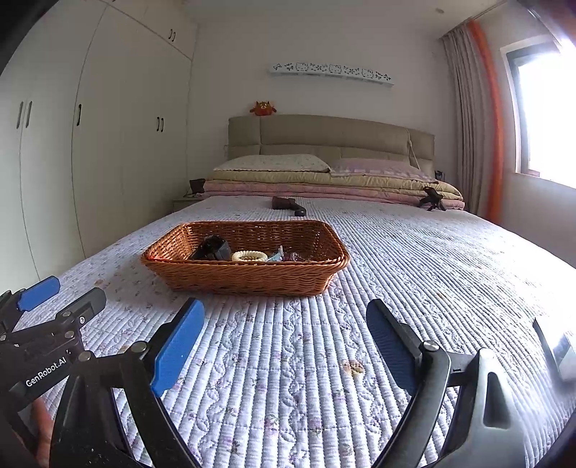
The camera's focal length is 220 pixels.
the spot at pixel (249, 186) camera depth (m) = 1.2
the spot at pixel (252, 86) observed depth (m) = 1.7
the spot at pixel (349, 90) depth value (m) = 1.6
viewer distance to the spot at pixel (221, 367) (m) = 0.2
